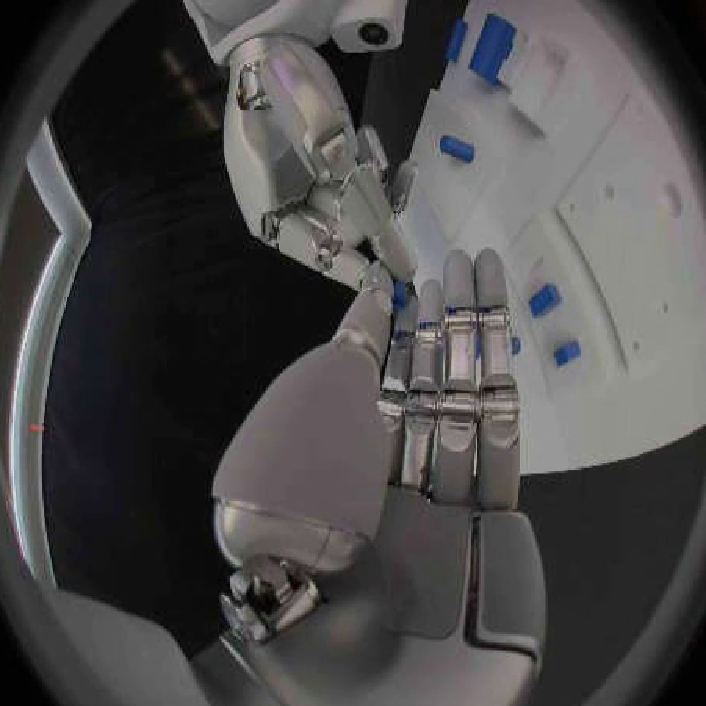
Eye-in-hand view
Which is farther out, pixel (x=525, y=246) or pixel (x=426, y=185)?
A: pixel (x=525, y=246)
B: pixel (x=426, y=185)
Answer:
B
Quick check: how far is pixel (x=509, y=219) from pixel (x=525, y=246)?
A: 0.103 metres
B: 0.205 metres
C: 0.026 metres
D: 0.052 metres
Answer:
C
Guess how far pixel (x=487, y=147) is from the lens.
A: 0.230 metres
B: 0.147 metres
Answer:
B
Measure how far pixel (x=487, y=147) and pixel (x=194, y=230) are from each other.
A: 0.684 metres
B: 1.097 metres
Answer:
B
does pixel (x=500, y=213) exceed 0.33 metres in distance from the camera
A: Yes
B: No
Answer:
B
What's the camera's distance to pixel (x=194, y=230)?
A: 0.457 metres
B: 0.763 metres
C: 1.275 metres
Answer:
B
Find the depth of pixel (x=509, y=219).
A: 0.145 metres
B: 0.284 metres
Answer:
A
